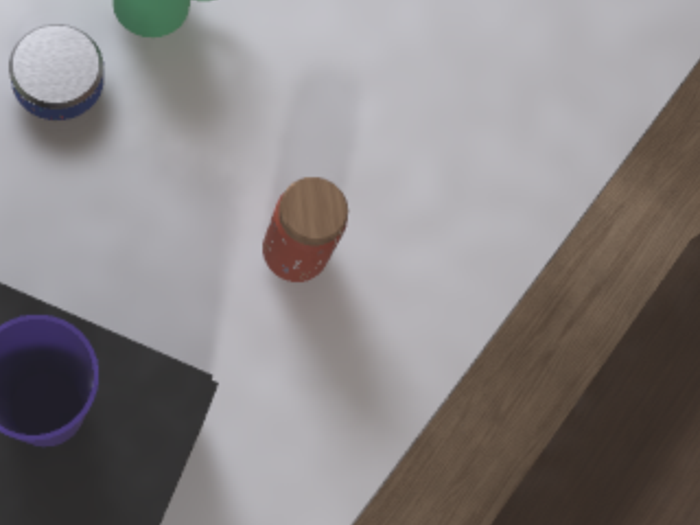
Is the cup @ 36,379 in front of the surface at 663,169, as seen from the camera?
Yep.
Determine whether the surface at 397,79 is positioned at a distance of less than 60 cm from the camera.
Nope.
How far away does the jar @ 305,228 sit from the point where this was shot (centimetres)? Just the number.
92.7
